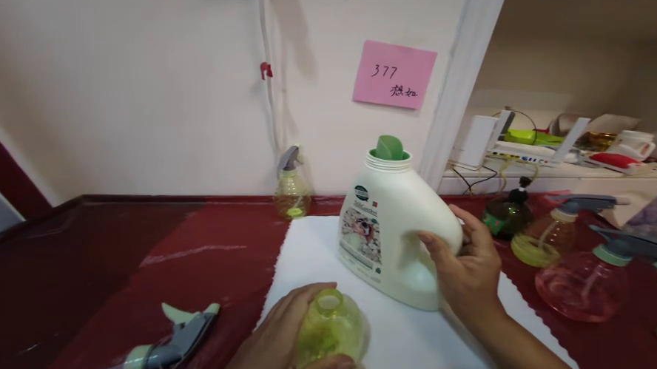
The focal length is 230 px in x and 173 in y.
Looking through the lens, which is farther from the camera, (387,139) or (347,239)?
(347,239)

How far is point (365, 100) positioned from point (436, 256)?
363 mm

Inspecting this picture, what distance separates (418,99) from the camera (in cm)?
41.8

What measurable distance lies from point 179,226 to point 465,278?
0.531 m

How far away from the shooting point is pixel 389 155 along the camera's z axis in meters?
0.263

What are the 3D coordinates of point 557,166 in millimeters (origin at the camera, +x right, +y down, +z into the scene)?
(669, -66, 601)

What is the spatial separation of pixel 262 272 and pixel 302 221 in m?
0.140

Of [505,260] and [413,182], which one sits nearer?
[413,182]

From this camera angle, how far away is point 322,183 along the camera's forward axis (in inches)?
22.37

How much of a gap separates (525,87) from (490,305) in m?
1.094

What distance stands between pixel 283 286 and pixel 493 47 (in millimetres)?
1235

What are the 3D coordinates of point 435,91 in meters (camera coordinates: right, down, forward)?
(0.209, -0.241, 0.404)

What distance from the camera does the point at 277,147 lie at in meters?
0.509

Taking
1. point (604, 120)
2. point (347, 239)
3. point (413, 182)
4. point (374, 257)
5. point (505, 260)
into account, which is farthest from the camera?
point (604, 120)

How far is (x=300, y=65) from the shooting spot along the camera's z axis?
15.30 inches

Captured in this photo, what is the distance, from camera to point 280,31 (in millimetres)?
351

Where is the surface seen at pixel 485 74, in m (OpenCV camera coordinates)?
(0.669, -0.616, 0.836)

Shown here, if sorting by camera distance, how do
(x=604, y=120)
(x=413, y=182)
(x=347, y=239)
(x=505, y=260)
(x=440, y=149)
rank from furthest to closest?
(x=604, y=120) > (x=440, y=149) > (x=505, y=260) > (x=347, y=239) > (x=413, y=182)

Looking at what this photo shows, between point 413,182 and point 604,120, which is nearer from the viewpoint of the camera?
point 413,182

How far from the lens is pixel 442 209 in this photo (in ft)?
0.879

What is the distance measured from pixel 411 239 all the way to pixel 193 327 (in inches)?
11.78

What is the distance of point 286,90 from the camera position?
1.385ft

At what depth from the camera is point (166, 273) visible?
0.435m
